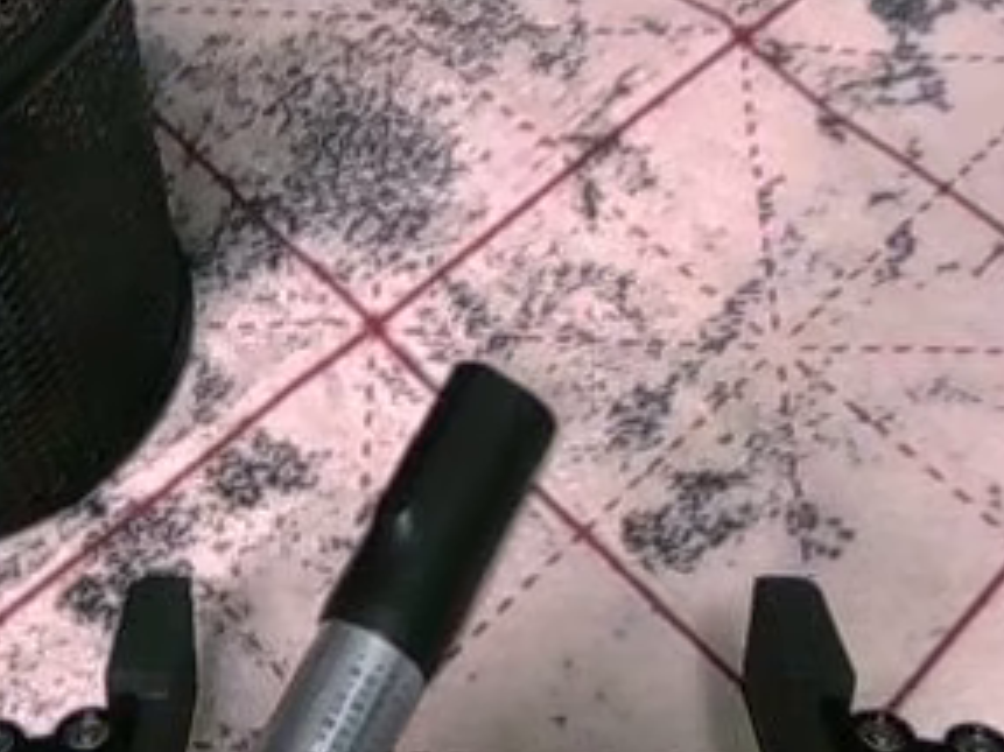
<question>Is the breadth of the black cap smaller than 0.81 cm? True or false?</question>
<answer>False</answer>
<question>What's the overall length of the black cap, in centimetres?</question>
<answer>It measures roughly 4.3 cm.</answer>
<question>Quick one: depth of the black cap, in centimetres?</question>
<answer>The camera is 19.8 cm from the black cap.</answer>
